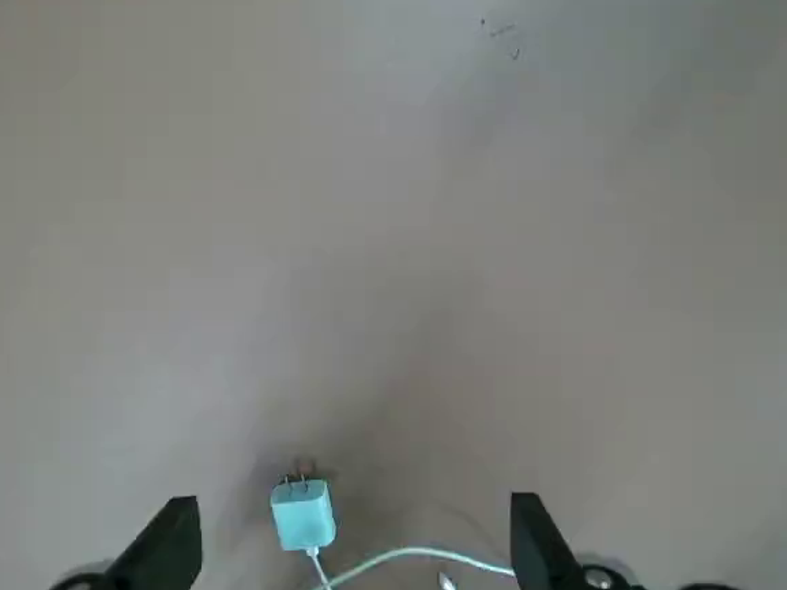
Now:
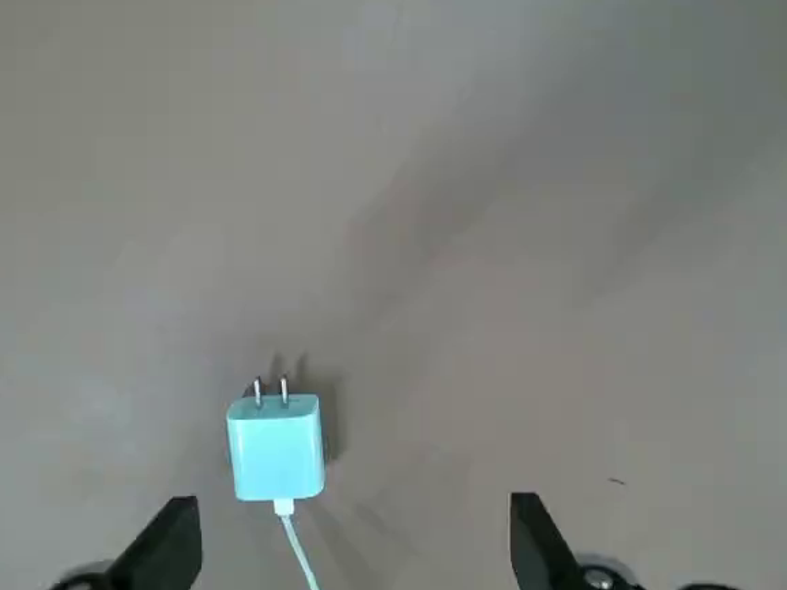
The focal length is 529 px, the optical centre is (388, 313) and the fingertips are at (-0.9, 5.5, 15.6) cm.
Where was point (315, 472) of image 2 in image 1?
[329, 527]
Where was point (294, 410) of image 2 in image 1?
[312, 492]
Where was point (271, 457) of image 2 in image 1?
[301, 521]
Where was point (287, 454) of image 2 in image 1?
[311, 518]
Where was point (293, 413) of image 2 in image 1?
[312, 494]
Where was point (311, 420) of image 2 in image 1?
[322, 499]
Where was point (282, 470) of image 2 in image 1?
[309, 529]
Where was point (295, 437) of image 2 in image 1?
[313, 510]
